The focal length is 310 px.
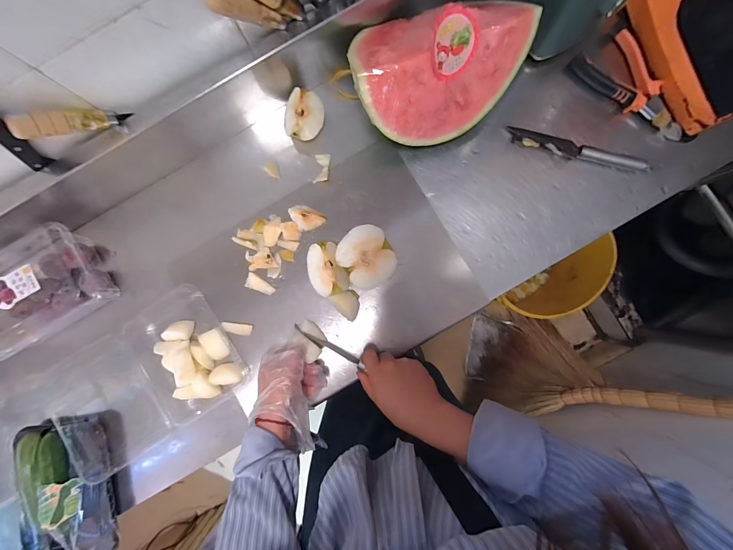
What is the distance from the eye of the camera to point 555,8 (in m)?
0.401

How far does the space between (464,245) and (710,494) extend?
0.666 metres

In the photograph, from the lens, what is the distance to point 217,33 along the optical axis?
0.385 meters

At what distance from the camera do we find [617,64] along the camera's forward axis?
487mm

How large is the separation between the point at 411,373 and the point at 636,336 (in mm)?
1113

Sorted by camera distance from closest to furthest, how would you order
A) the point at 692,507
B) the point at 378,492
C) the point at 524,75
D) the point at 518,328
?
the point at 692,507 → the point at 378,492 → the point at 524,75 → the point at 518,328

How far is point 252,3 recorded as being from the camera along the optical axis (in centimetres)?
34.1

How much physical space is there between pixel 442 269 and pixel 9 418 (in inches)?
27.91

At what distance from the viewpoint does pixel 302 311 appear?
18.47 inches

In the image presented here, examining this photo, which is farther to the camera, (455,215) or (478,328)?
(478,328)

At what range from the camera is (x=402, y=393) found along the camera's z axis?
15.10 inches

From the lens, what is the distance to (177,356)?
44.6 centimetres

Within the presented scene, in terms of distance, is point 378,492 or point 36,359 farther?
point 36,359

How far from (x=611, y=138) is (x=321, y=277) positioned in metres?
0.499

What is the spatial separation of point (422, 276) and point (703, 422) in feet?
2.381

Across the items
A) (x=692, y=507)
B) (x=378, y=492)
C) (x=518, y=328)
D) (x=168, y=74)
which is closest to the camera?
(x=692, y=507)

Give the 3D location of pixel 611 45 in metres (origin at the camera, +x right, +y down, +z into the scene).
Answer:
(0.387, -0.363, 0.492)

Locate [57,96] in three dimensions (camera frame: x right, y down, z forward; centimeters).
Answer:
(-33.8, -19.5, 34.1)

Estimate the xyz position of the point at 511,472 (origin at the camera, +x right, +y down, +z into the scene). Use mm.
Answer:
(145, 197, 311)

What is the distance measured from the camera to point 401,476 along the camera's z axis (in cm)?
32.7

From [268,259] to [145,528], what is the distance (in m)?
1.491

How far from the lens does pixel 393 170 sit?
0.478 m
